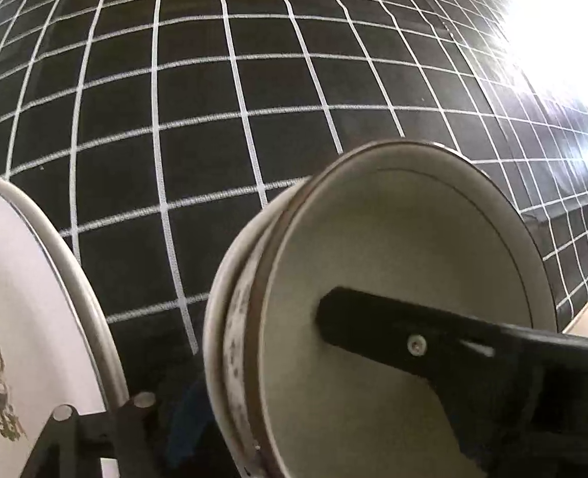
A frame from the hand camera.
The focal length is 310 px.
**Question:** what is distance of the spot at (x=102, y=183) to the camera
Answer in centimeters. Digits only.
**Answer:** 19.9

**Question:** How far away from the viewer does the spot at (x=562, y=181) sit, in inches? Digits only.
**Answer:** 16.8

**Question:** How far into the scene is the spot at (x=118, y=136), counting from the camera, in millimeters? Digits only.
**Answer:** 209

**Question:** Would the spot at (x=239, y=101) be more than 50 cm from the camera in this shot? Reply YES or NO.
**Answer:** NO.

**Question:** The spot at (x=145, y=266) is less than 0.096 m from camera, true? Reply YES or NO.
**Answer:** NO.

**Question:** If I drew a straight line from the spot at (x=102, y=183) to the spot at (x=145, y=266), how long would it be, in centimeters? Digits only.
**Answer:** 7.2

